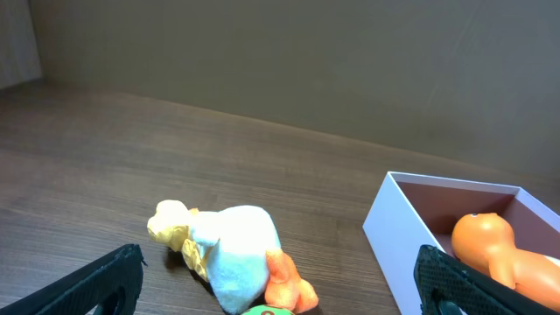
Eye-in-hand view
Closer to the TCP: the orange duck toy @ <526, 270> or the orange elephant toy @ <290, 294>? The orange elephant toy.
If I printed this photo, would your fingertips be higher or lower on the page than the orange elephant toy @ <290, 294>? Higher.
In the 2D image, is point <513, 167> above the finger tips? Yes.
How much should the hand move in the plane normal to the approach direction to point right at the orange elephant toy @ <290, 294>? Right 0.9 cm, down 13.8 cm.
